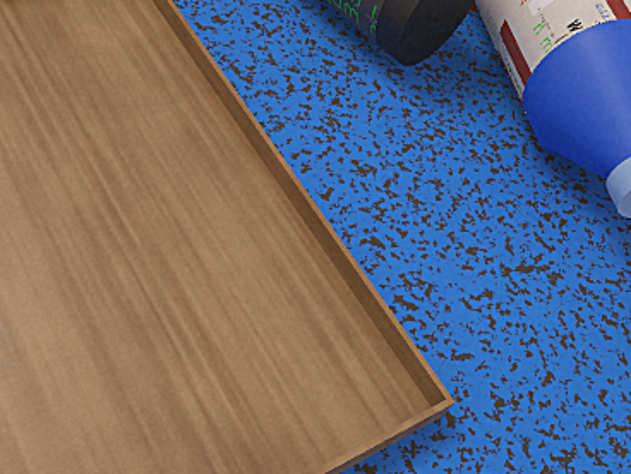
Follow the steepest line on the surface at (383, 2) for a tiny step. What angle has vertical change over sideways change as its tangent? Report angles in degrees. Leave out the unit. 80
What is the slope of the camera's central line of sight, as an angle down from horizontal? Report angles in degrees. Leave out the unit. 50
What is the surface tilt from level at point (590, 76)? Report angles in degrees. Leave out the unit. 55
